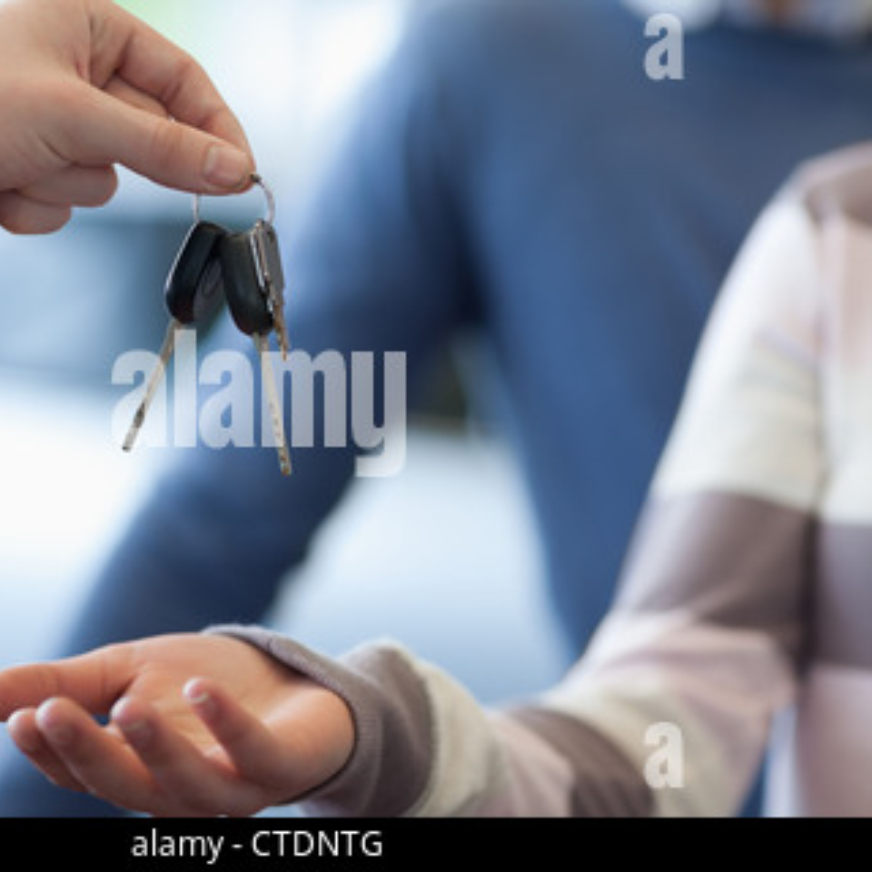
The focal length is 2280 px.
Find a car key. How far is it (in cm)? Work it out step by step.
Pixel: (254, 312)
Opposite edges: (241, 232), (284, 472)
Size in the image = sqrt((284 - 241)^2 + (472 - 232)^2) = 244 px
Real size ≈ 7.6 cm
Depth = focal length * real size / size in the image = 2280 * 7.6 / 244 = 71.0 cm
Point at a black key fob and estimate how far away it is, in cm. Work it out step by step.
Pixel: (243, 284)
Opposite edges: (230, 235), (257, 333)
Size in the image = sqrt((257 - 230)^2 + (333 - 235)^2) = 102 px
Real size ≈ 3.2 cm
Depth = focal length * real size / size in the image = 2280 * 3.2 / 102 = 71.5 cm
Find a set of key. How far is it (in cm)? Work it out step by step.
Pixel: (235, 287)
Opposite edges: (254, 175), (282, 470)
Size in the image = sqrt((282 - 254)^2 + (470 - 175)^2) = 296 px
Real size ≈ 9.3 cm
Depth = focal length * real size / size in the image = 2280 * 9.3 / 296 = 71.6 cm
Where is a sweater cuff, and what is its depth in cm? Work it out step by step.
Pixel: (374, 720)
Opposite edges: (268, 630), (412, 805)
Size in the image = sqrt((412 - 268)^2 + (805 - 630)^2) = 227 px
Real size ≈ 8.0 cm
Depth = focal length * real size / size in the image = 2280 * 8.0 / 227 = 80.4 cm
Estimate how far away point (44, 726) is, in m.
0.676
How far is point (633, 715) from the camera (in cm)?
98.8
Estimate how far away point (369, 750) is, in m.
0.779
